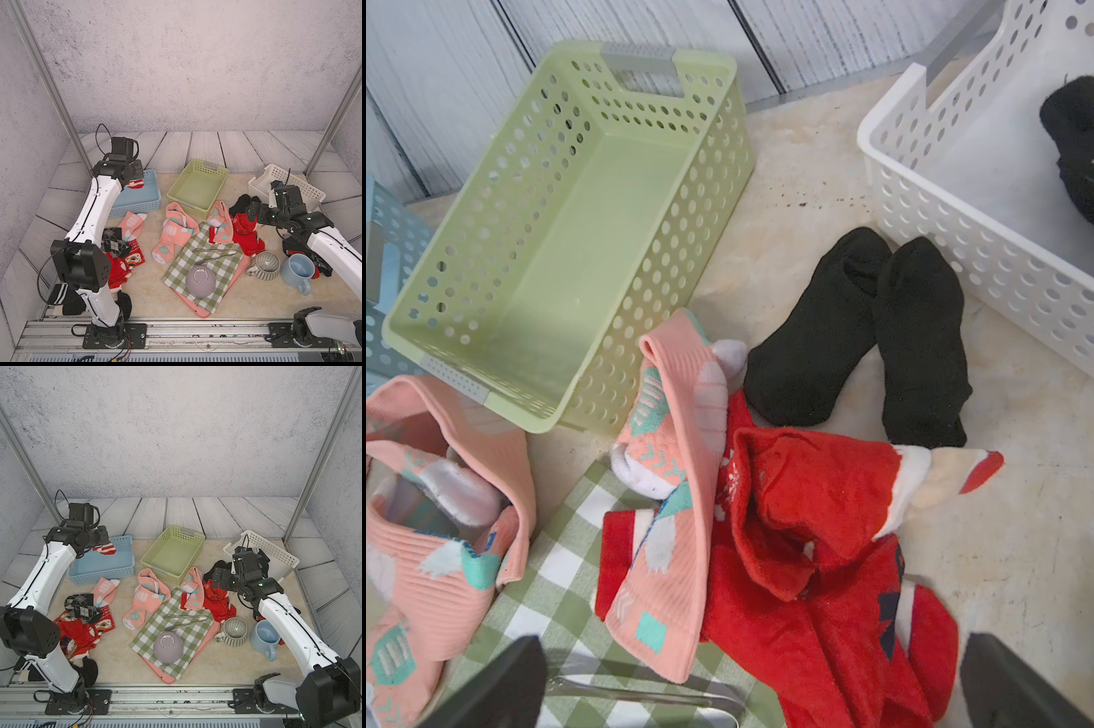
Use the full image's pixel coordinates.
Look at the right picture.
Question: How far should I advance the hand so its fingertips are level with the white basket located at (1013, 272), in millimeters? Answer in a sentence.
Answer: Moving straight along its axis, the tool tip reaches the level of the white basket located at (1013, 272) after 186 mm.

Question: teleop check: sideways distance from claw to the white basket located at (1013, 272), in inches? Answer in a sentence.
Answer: Seen from the wrist camera, the white basket located at (1013, 272) is offset from the fingertips by 5.7 in to the right.

